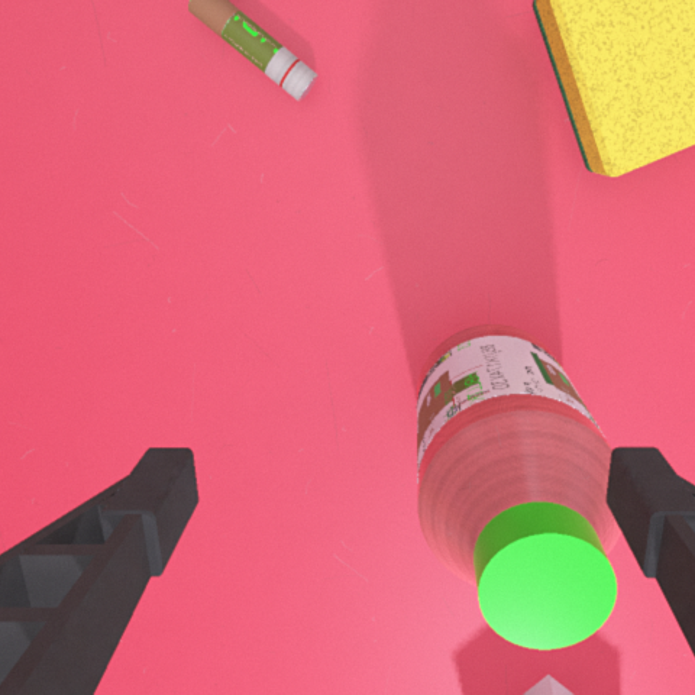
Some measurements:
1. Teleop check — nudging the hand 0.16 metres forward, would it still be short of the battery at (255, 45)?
nope
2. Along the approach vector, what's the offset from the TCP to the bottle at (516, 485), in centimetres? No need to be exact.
Close to 2 centimetres.
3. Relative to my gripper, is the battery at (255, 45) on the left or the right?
Left, judging by the image.
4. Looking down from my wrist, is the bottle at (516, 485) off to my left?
nope
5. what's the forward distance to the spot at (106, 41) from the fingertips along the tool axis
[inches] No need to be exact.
5 inches in the pointing direction.
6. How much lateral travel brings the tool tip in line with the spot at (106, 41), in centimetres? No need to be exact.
Probably 10 centimetres left.
